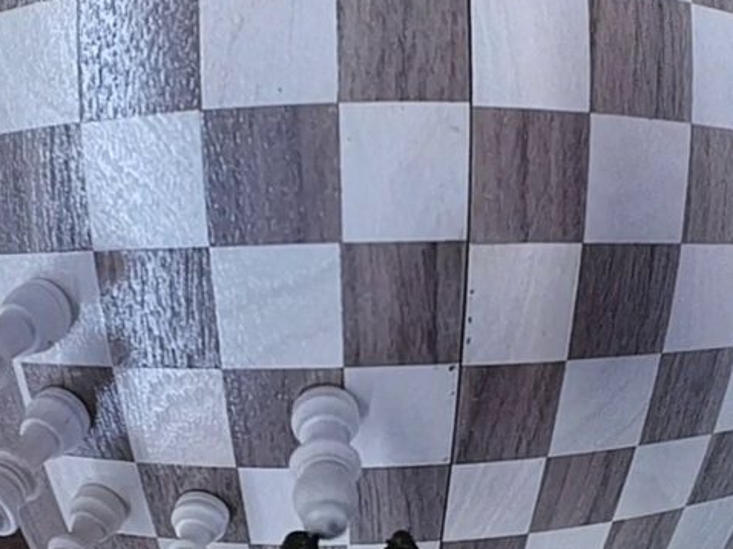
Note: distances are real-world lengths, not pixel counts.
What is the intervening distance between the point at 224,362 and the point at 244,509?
0.158 ft

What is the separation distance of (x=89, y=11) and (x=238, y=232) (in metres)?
0.06

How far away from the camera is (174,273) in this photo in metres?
0.12

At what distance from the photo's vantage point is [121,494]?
0.437ft

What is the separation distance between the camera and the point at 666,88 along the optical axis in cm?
10.6

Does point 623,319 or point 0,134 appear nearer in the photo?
point 0,134

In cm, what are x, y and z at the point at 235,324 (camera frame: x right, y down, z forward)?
(-3.1, 1.2, 11.9)

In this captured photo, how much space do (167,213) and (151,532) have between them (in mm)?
100

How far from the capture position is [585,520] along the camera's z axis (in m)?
0.14

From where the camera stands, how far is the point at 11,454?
0.307ft

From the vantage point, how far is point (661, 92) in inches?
4.19

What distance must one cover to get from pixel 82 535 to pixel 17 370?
4.9cm

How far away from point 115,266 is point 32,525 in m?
0.10

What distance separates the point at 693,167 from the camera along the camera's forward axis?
11.2cm

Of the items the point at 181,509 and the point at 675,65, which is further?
the point at 181,509

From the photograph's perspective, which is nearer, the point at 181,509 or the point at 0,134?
the point at 0,134

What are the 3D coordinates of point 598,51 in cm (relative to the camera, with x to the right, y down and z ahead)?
(5.3, -5.1, 10.4)

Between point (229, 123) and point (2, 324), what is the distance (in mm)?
67

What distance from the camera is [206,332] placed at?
0.12m

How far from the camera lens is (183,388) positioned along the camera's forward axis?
0.12m

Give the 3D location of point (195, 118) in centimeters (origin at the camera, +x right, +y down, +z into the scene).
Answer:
(-3.7, -3.4, 10.5)
